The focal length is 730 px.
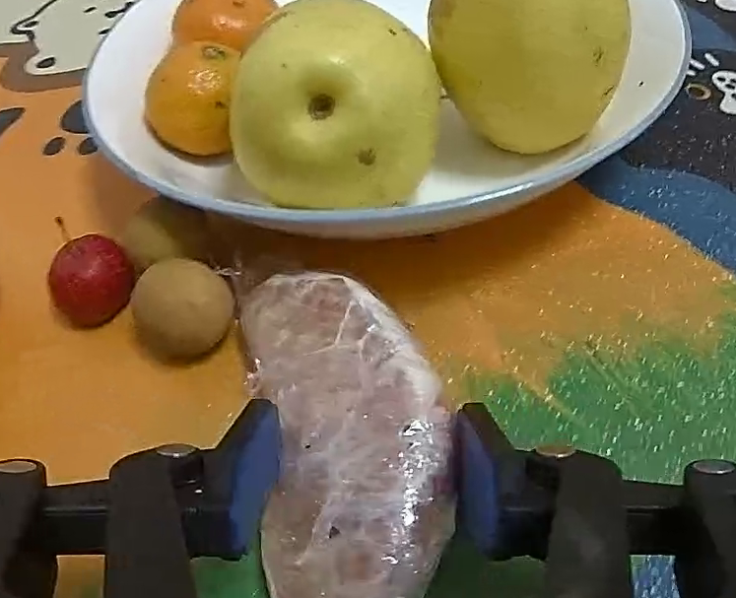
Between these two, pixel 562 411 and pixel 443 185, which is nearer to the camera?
pixel 562 411

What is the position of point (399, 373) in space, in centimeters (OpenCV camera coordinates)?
(0.6, 1.4, 13.6)

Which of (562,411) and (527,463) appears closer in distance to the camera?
(527,463)

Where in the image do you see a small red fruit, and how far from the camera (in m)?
(92, 280), 0.202 m

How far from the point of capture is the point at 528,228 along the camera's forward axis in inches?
8.57

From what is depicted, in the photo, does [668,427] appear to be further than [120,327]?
No

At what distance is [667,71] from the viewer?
0.202m

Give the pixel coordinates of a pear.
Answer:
(528,27)

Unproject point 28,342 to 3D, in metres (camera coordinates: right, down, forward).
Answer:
(-0.105, 0.015, 0.211)

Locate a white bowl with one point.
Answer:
(646, 86)

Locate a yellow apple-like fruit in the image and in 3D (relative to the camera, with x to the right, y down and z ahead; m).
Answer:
(336, 105), at (-0.007, -0.046, 0.170)

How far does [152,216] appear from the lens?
8.04 inches

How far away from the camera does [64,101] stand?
0.301m

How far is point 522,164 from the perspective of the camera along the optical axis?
0.722 ft

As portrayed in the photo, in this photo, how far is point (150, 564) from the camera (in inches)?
2.76

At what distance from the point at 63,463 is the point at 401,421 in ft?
0.342

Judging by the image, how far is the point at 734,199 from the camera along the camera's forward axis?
8.45 inches

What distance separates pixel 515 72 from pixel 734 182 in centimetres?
9.1

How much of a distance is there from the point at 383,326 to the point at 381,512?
4.0 cm

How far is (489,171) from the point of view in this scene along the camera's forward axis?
22.3 centimetres

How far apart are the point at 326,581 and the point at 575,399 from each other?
0.087 m
